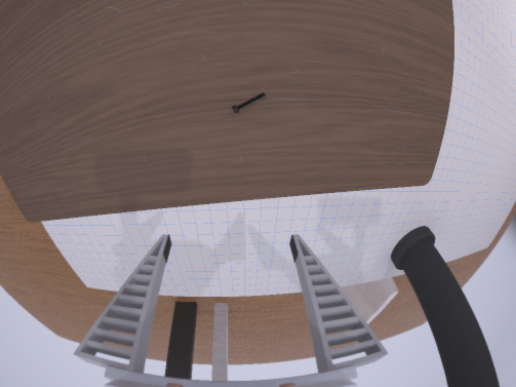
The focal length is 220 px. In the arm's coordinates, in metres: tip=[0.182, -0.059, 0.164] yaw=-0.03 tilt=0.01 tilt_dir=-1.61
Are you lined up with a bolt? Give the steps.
Bolt: pixel (246, 103)
Where the gripper would land: (230, 167)
Offset right in the image ≈ 0.013 m
Offset up in the image ≈ 0.063 m
Image right, in the arm's axes = (cos(yaw), sin(yaw)) = (cos(-0.03), sin(-0.03)) = (1.000, -0.030)
Image up, in the arm's axes = (-sin(yaw), cos(yaw)) = (0.030, 1.000)
Move = offset right × image right + offset up × image up = 0.013 × (1.000, -0.030) + 0.063 × (0.030, 1.000) = (0.015, 0.063) m
Goal = tip + move = (0.182, -0.059) + (0.015, 0.063) = (0.197, 0.004) m
Distance to move = √(0.015² + 0.063²) = 0.065 m
Lined up (within 0.02 m)? 0.065 ≥ 0.02, so no
